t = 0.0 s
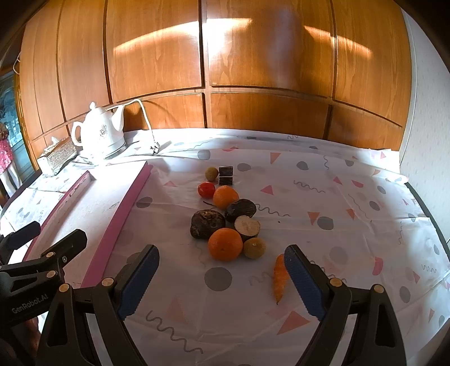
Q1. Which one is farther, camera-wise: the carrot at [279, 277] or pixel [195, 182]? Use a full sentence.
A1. Of the carrot at [279, 277] and pixel [195, 182], the camera is farther from pixel [195, 182].

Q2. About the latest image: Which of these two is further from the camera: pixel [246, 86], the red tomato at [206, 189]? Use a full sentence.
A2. Ranking pixel [246, 86] and the red tomato at [206, 189] by depth, the farther comes out as pixel [246, 86].

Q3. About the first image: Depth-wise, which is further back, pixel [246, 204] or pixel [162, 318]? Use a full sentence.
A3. Of pixel [246, 204] and pixel [162, 318], the more distant from the viewpoint is pixel [246, 204].

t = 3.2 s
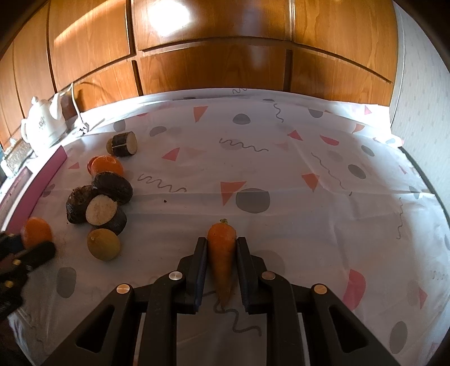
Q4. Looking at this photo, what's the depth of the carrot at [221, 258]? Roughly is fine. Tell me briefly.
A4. The carrot at [221, 258] sits 106 mm from the camera.

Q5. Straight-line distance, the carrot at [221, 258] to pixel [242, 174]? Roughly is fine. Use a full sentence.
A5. Measured point to point, the carrot at [221, 258] and pixel [242, 174] are 99 mm apart.

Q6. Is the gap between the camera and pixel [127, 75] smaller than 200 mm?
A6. No.

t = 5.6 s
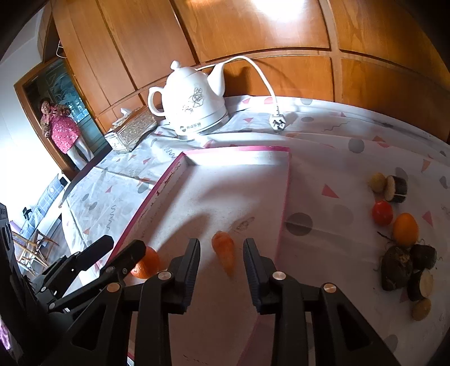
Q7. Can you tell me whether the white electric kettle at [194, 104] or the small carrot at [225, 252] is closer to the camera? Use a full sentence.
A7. The nearer to the camera, of the white electric kettle at [194, 104] and the small carrot at [225, 252], is the small carrot.

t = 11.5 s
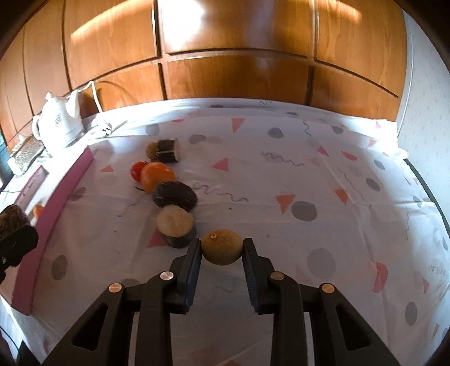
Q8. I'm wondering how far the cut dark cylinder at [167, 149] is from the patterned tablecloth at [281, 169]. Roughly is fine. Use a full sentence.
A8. Measured point to point, the patterned tablecloth at [281, 169] and the cut dark cylinder at [167, 149] are 158 mm apart.

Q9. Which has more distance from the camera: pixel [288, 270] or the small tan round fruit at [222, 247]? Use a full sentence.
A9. Measured from the camera, the farther of the small tan round fruit at [222, 247] and pixel [288, 270] is pixel [288, 270].

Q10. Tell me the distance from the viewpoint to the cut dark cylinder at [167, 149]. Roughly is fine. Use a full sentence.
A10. From the viewpoint of this photo, the cut dark cylinder at [167, 149] is 221 mm away.

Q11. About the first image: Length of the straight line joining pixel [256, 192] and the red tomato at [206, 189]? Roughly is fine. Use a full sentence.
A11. Pixel [256, 192] and the red tomato at [206, 189] sit about 90 mm from each other.

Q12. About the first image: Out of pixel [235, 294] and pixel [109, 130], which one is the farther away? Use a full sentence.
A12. Of pixel [235, 294] and pixel [109, 130], the more remote from the camera is pixel [109, 130].

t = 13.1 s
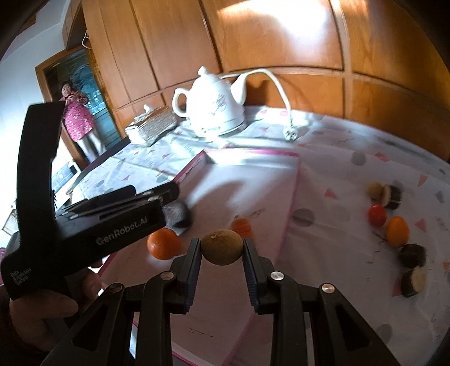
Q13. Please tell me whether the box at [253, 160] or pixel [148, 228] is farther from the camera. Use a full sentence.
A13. Seen from the camera, of the box at [253, 160] and pixel [148, 228] the further one is the box at [253, 160].

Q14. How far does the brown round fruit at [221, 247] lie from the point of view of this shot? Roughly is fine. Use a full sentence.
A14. The range from the camera to the brown round fruit at [221, 247] is 106 mm.

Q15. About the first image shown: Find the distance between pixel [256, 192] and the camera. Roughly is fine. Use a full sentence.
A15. Relative to the camera, pixel [256, 192] sits at a depth of 307 mm.

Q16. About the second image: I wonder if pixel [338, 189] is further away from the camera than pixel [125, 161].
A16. No.

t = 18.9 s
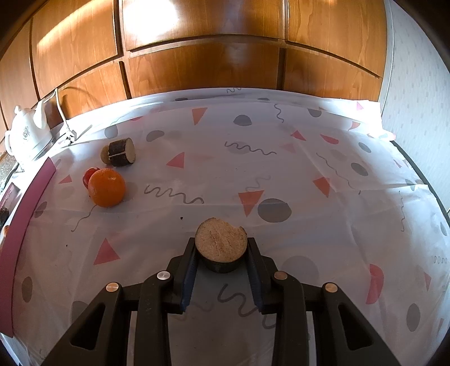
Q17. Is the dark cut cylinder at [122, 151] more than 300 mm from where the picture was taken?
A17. No.

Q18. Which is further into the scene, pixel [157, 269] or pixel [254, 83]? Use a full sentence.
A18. Between pixel [157, 269] and pixel [254, 83], the more distant from the lens is pixel [254, 83].

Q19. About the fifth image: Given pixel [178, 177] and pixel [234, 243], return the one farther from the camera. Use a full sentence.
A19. Of the pair pixel [178, 177] and pixel [234, 243], the one farther out is pixel [178, 177].

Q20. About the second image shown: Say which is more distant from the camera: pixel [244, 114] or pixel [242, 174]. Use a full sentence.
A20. Comparing pixel [244, 114] with pixel [242, 174], the object at greater depth is pixel [244, 114].

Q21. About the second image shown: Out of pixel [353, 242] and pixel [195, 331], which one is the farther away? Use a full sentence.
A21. Measured from the camera, the farther of pixel [353, 242] and pixel [195, 331] is pixel [353, 242].

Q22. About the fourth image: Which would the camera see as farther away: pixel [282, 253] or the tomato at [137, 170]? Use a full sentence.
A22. As for pixel [282, 253] and the tomato at [137, 170], the farther away is the tomato at [137, 170].

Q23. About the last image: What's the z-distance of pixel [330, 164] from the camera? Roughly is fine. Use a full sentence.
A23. Seen from the camera, pixel [330, 164] lies at a depth of 193 mm.

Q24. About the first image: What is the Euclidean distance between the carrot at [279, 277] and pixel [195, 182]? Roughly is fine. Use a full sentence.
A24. The real-world distance between the carrot at [279, 277] and pixel [195, 182] is approximately 231 mm.

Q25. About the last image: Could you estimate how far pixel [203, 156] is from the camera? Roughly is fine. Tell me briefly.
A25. Looking through the camera, pixel [203, 156] is about 203 mm away.

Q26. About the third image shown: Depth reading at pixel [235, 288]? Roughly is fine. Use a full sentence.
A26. Relative to the camera, pixel [235, 288] sits at a depth of 148 mm.

